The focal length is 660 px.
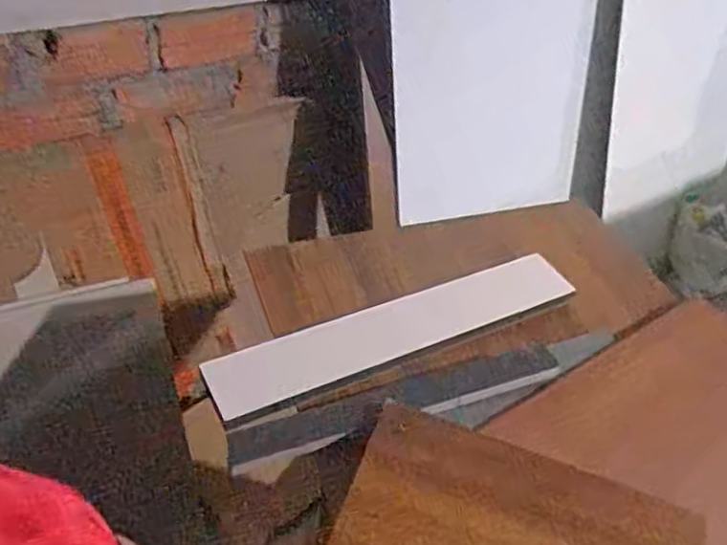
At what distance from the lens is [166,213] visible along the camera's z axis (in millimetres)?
1181

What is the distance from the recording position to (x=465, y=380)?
2.020 feet

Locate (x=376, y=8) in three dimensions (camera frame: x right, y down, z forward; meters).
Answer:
(0.022, -0.459, 1.148)

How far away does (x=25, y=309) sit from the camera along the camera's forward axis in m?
0.922

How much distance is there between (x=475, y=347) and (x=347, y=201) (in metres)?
0.752

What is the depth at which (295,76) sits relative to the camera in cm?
122.5

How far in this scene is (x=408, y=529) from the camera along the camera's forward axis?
499 millimetres

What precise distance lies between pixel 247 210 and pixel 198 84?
0.273 m

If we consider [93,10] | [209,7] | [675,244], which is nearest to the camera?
[93,10]

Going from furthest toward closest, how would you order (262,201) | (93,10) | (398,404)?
(262,201) > (93,10) > (398,404)

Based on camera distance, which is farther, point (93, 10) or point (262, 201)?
point (262, 201)

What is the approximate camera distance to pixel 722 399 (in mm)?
627

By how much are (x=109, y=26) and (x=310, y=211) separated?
51.9 cm

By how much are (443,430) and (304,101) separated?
33.74 inches

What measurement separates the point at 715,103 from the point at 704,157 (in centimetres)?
14.3

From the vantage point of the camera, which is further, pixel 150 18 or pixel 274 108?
pixel 274 108

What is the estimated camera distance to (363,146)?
1.340 meters

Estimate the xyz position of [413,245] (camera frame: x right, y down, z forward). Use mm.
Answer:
(62, -34, 823)

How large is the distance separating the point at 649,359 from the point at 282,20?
828mm

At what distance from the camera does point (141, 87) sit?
1094 millimetres

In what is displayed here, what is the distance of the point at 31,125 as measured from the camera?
102.8 centimetres

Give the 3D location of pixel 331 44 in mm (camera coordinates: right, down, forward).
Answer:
(-59, -418, 1212)

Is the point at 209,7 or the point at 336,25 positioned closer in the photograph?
the point at 209,7
